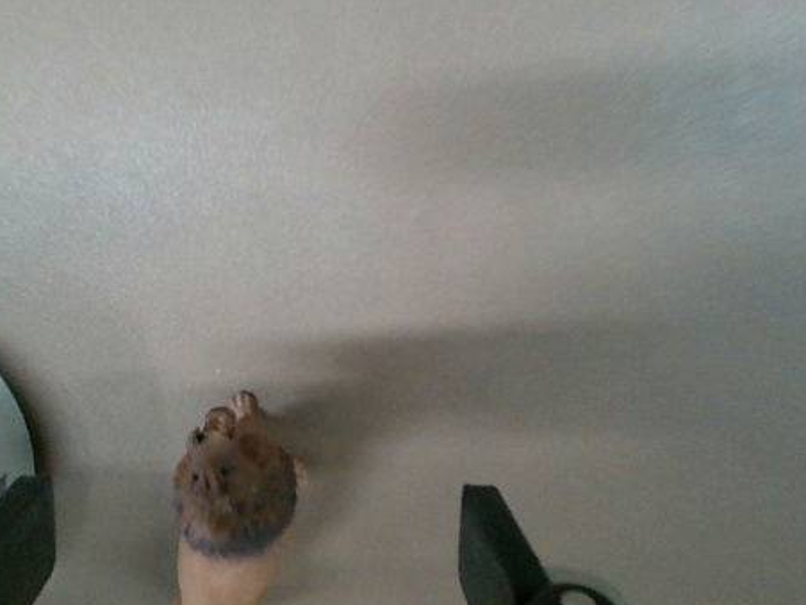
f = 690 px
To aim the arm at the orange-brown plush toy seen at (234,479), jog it 0.7 centimeters to the left and 0.6 centimeters up.
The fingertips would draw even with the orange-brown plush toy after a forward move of 1.1 centimeters.
